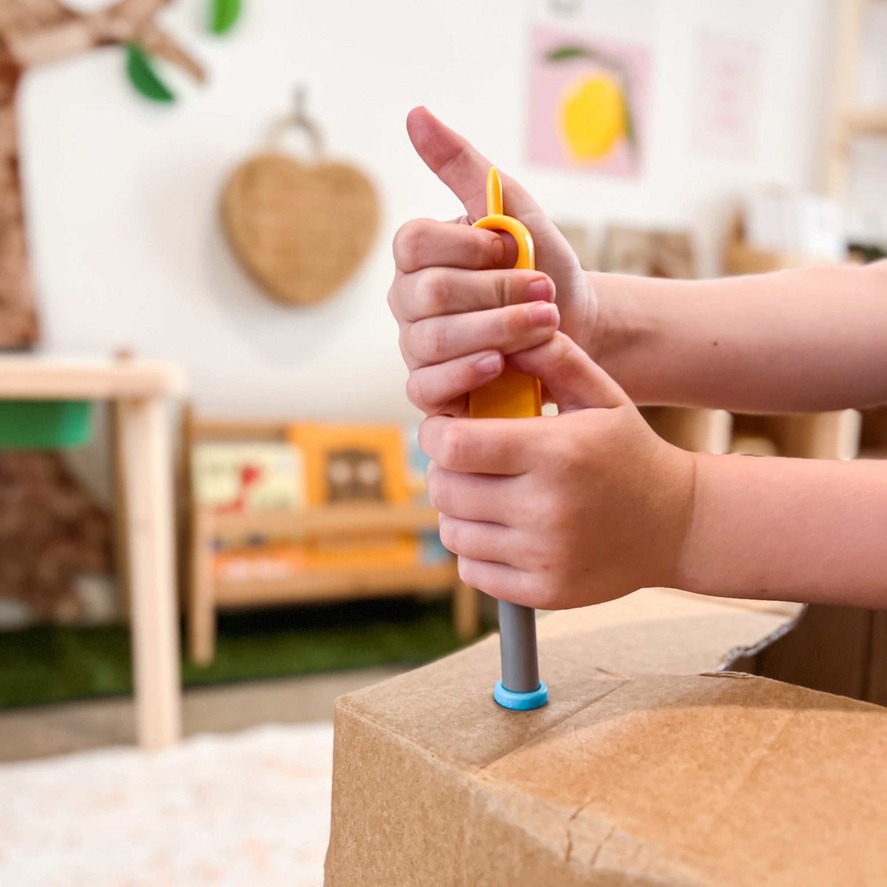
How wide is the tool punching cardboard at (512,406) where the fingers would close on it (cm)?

Around 2.2 cm, I'd say.

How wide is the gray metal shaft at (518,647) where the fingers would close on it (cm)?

Around 1.2 cm, I'd say.

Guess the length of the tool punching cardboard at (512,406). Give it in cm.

Estimated 17.8 cm.

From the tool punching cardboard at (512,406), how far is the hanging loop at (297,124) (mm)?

About 789 mm, straight-line.

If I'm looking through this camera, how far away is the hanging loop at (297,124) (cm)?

Close to 112.3 cm.

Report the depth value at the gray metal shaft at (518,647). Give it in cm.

Somewhere near 40.2 cm.

